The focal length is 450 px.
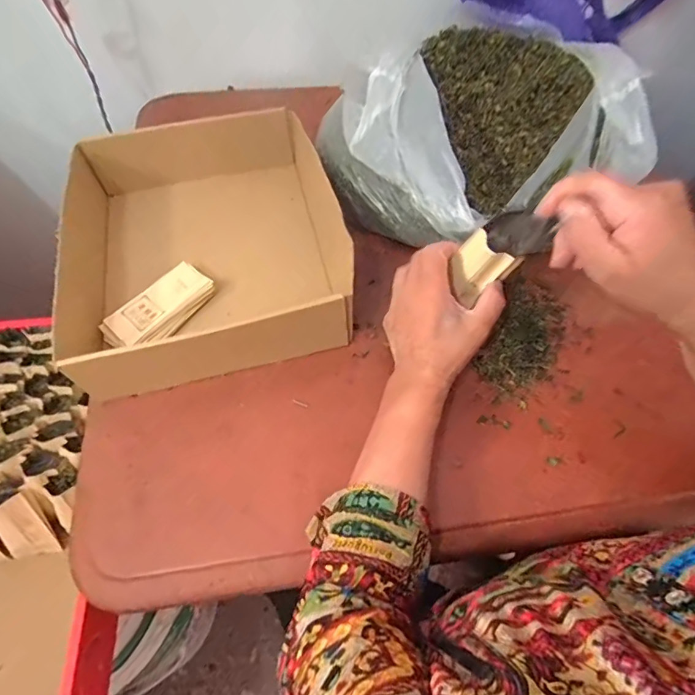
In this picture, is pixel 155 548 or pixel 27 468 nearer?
pixel 155 548

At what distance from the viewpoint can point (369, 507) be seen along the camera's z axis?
0.349m

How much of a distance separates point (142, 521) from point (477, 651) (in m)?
0.302

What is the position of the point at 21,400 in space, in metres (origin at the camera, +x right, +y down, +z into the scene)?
(-0.387, 0.063, 0.539)

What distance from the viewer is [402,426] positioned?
1.268 ft

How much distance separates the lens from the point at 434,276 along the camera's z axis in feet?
1.301

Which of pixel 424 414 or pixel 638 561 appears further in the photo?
pixel 424 414

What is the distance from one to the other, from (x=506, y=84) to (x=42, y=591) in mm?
811

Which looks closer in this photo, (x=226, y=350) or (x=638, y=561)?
(x=638, y=561)

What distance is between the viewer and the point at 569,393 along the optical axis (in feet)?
1.491

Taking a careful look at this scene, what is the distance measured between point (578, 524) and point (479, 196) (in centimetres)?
37.7

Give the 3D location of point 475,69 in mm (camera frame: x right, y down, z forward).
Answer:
(155, -337, 551)

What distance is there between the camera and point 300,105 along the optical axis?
2.189 feet

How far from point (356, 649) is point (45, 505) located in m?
0.419

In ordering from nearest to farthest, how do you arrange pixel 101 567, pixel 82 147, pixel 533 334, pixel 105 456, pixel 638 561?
pixel 638 561, pixel 101 567, pixel 105 456, pixel 533 334, pixel 82 147

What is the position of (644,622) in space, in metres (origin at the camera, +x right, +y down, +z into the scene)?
(0.158, 0.146, 0.242)

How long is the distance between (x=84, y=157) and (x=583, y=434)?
0.640m

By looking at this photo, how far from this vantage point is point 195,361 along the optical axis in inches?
18.88

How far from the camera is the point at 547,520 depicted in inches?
15.93

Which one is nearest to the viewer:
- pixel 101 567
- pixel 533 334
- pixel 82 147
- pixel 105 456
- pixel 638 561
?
pixel 638 561

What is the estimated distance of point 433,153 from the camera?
0.459 m

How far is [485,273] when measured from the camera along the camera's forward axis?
406 mm

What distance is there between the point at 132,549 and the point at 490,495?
325 mm
